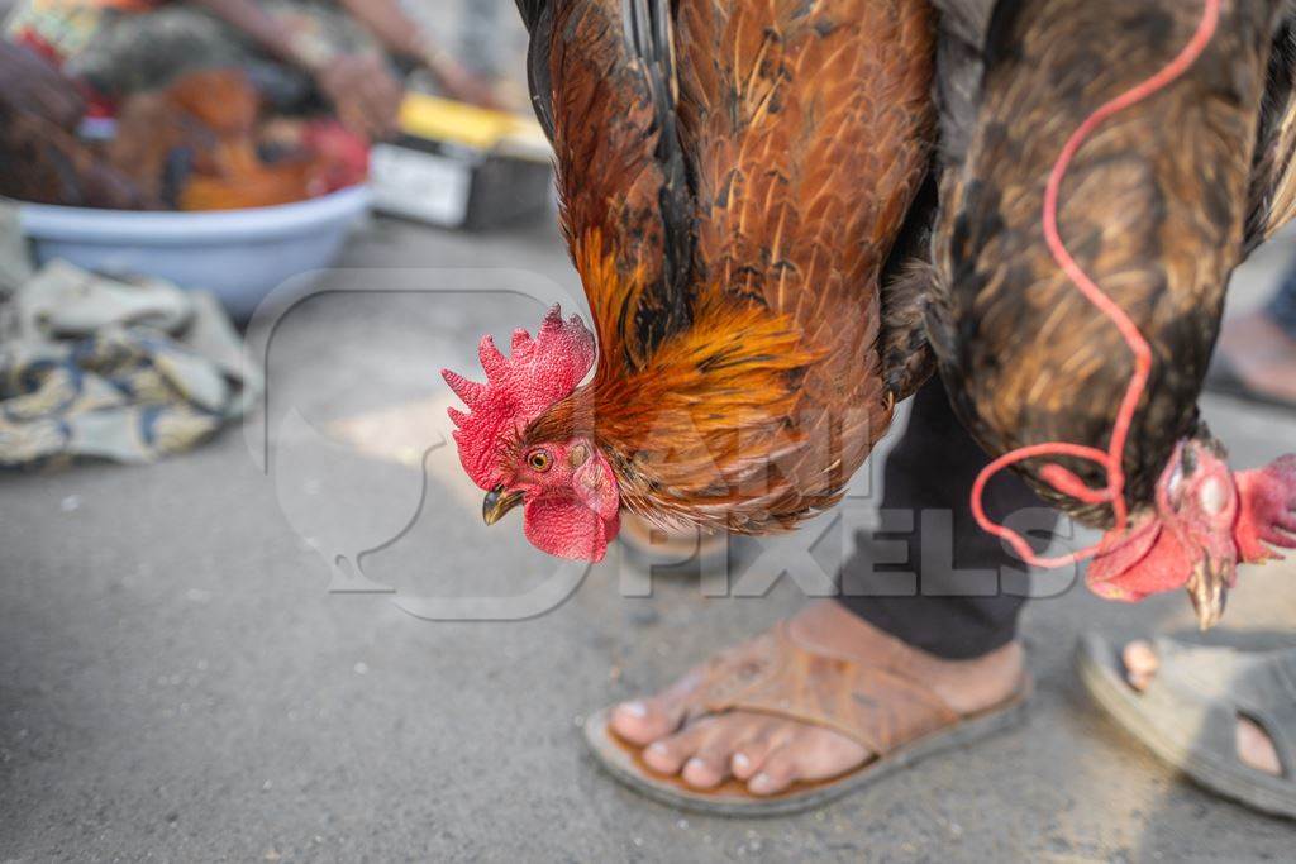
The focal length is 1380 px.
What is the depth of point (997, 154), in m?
0.566
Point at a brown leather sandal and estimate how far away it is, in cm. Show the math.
Location: (806, 701)
Opposite edges: (589, 744), (1028, 693)
Size in pixels = sqrt((1028 - 589)**2 + (744 - 693)**2) = 442 px
True size ~ 25.0 cm
Depth = focal length * true size / size in pixels = 1380 * 25.0 / 442 = 78.1 cm
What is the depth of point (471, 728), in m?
0.786
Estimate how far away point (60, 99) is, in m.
1.099
